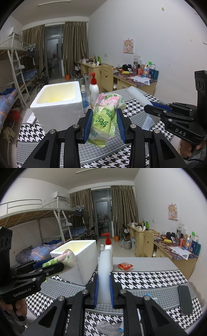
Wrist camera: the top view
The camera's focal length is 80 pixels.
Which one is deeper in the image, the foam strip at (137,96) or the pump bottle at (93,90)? The pump bottle
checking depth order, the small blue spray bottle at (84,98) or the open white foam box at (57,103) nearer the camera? The open white foam box
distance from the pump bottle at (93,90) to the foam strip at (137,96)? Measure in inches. 8.9 inches
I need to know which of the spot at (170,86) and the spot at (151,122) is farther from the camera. The spot at (170,86)
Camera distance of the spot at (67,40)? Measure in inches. 117.1 inches
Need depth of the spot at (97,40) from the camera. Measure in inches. 103.1 inches
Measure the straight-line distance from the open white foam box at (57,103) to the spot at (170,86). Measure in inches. 51.5 inches
